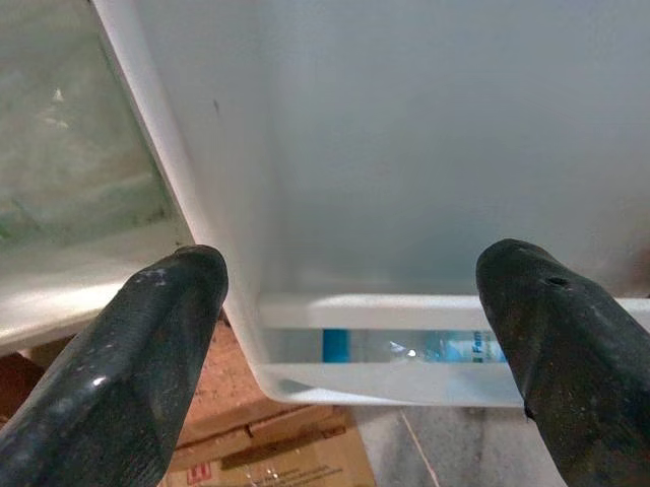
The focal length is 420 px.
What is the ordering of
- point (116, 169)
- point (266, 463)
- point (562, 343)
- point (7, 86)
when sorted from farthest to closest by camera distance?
point (266, 463) → point (116, 169) → point (7, 86) → point (562, 343)

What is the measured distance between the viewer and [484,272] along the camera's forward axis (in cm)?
9.9

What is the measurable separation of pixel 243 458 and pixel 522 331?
1.777ft

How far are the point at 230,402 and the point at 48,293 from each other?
0.199m

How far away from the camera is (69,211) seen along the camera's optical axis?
0.395 meters

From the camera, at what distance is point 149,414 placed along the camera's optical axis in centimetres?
6.3

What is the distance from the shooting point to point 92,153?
0.356 metres

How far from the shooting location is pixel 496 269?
0.308ft

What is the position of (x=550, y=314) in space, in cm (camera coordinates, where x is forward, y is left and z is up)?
(7.1, -3.9, -1.2)

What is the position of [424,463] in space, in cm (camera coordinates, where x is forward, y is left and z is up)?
(54.2, -12.8, -29.3)

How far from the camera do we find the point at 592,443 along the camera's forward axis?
62 millimetres

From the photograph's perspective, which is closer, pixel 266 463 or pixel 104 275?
pixel 104 275

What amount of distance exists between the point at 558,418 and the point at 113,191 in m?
0.417

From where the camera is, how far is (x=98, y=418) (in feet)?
0.176

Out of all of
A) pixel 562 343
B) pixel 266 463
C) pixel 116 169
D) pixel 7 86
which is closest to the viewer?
pixel 562 343

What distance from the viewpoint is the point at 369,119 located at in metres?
0.223

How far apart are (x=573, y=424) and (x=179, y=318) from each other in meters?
0.067

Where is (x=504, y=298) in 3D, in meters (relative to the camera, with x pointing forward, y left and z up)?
(0.087, -0.038, -0.012)

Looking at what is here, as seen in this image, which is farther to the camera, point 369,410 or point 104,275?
point 369,410

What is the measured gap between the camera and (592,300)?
68 mm

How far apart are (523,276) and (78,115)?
1.165ft

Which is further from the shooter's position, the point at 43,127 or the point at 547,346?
the point at 43,127

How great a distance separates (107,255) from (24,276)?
0.076 metres
